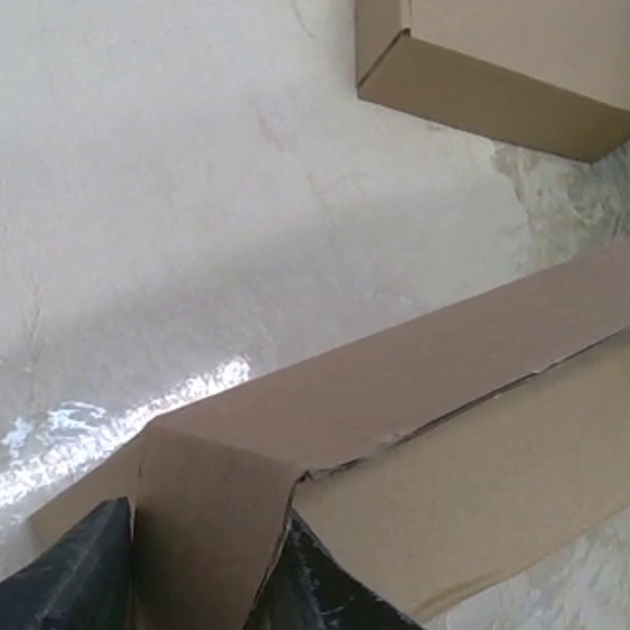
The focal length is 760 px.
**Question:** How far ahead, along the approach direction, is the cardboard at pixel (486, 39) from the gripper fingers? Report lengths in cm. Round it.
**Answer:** About 34 cm.

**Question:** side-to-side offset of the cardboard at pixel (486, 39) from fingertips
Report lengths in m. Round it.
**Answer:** Right: 0.15 m.

